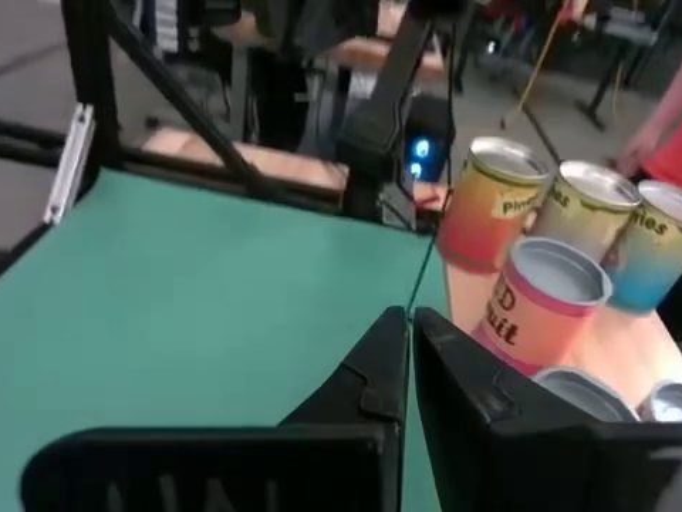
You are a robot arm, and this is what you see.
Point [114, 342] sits 0.461 m from the camera.
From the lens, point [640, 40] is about 3.973 m away.
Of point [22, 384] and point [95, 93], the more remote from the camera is point [95, 93].
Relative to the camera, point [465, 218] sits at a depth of 0.374 m.
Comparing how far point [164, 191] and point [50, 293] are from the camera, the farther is point [164, 191].
